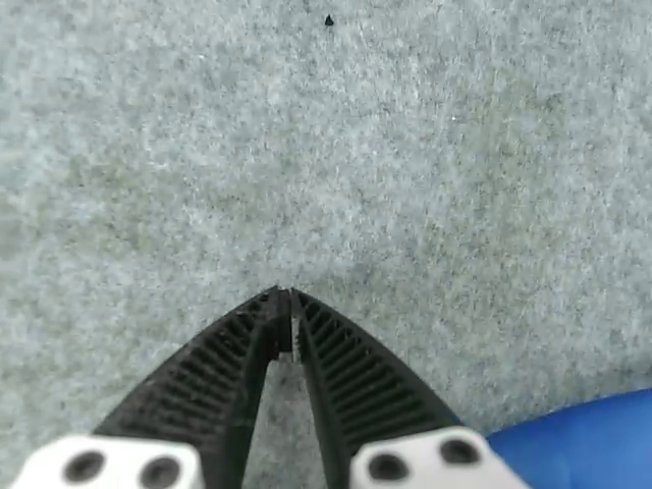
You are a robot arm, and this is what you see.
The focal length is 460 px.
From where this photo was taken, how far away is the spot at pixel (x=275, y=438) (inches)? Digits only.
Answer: 5.7
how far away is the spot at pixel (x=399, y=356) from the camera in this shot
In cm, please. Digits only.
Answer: 15.4
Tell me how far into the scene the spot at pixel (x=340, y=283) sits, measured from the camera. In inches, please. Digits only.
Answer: 6.0
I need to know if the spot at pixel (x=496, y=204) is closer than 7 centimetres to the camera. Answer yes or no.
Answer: no
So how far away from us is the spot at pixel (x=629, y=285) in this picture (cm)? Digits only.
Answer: 17.0
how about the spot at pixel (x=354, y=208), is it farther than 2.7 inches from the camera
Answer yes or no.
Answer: yes
